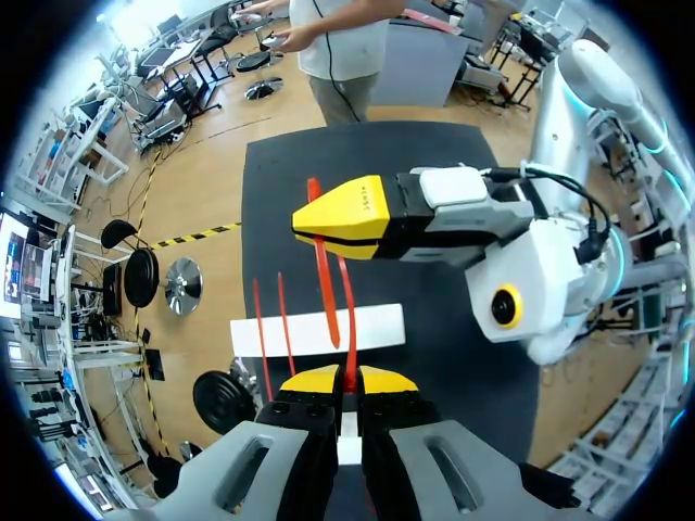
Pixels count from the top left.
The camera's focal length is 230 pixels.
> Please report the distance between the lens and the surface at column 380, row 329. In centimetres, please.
33 cm
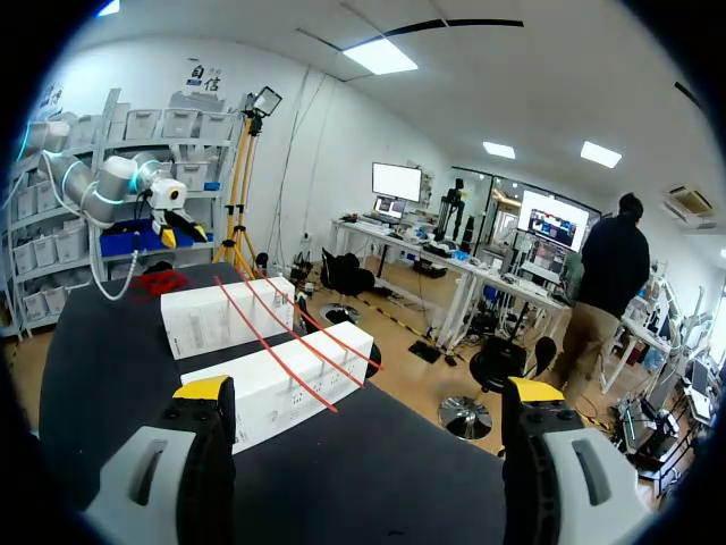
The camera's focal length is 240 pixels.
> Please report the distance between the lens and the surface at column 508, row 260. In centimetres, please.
163 cm
